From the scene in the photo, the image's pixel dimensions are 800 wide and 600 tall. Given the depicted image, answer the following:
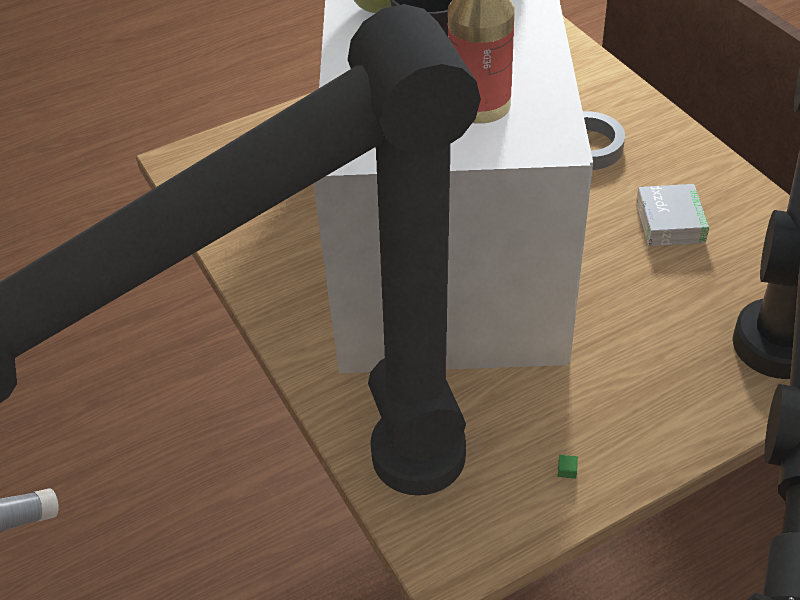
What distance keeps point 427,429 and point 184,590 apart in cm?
88.3

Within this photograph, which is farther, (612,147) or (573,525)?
(612,147)

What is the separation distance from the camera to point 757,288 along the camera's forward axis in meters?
1.331

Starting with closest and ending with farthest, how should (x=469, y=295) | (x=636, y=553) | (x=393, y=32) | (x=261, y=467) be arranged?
1. (x=393, y=32)
2. (x=469, y=295)
3. (x=636, y=553)
4. (x=261, y=467)

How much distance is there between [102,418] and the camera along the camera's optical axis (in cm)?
203.6

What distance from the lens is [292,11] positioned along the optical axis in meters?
2.990

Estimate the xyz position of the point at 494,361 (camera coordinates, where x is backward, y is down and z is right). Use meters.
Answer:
(-1.253, 0.072, 0.111)

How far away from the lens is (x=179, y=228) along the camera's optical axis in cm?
83.4

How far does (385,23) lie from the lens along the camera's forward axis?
0.803 metres

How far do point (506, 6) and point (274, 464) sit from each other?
114.7cm

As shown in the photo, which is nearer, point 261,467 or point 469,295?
point 469,295

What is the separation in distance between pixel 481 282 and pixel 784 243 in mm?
320

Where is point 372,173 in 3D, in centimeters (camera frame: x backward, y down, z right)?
(-104.3, -12.4, -2.7)

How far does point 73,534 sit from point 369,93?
4.361 ft

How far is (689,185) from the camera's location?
1.424 m

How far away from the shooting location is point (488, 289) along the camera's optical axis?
116.3 centimetres

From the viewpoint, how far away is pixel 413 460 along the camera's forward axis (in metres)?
1.132

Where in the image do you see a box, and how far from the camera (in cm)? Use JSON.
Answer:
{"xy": [672, 215], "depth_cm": 138.5}
